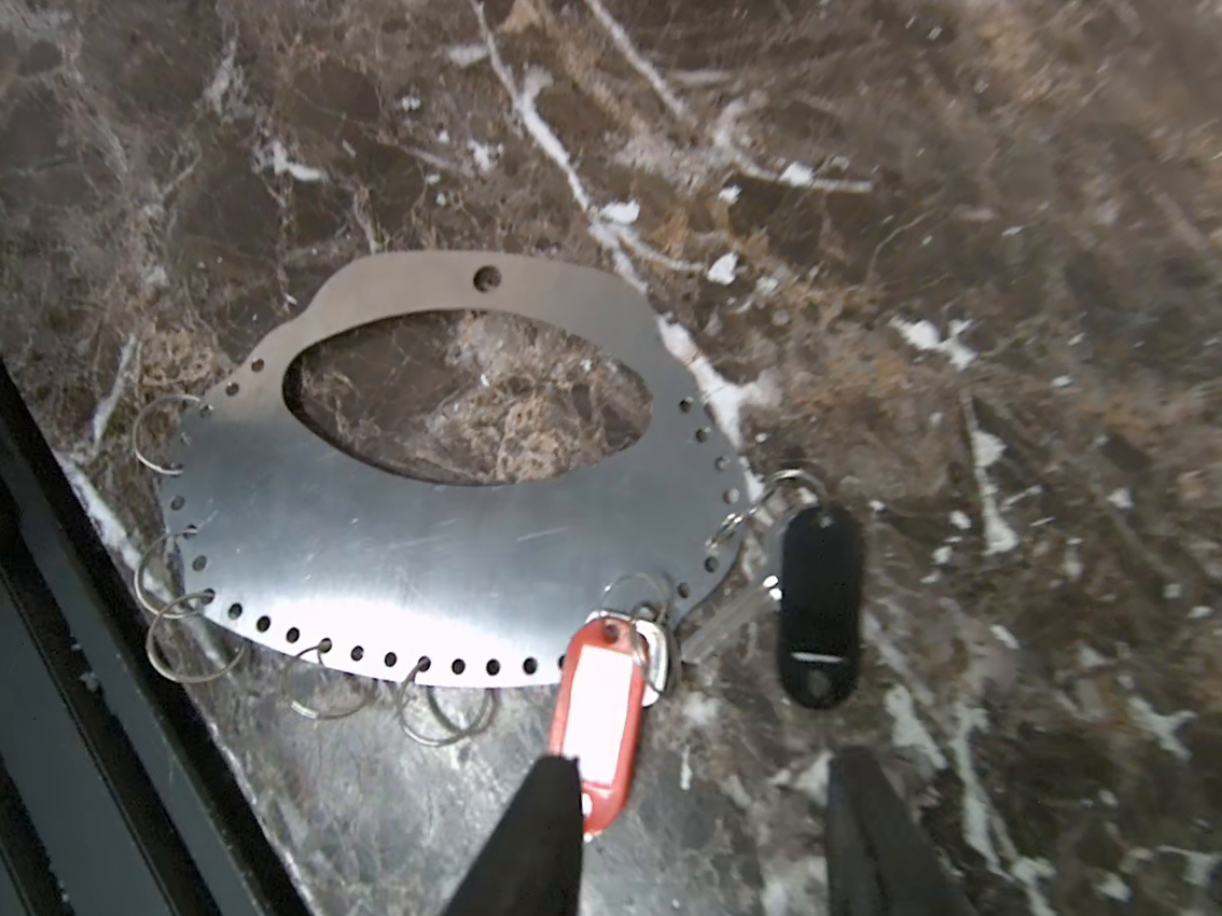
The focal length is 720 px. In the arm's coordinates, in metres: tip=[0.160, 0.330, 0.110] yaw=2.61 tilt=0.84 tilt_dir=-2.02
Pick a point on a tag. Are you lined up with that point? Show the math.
Tag: at (593, 736)
Where the gripper would land, going straight down: (739, 745)
Error right in the image ~ -0.037 m
Error up in the image ~ 0.002 m
Image right, in the arm's axes = (cos(yaw), sin(yaw)) = (cos(2.61), sin(2.61)) = (-0.862, 0.507)
Image up, in the arm's axes = (-sin(yaw), cos(yaw)) = (-0.507, -0.862)
Move = error right * image right + error up * image up = -0.037 * (-0.862, 0.507) + 0.002 * (-0.507, -0.862) = (0.031, -0.020) m
Goal = tip + move = (0.160, 0.330) + (0.031, -0.020) = (0.191, 0.310) m
Length of the move = sqrt(0.031**2 + (-0.020)**2) = 0.037 m
Lined up (within 0.02 m)? 0.037 >= 0.02, so no
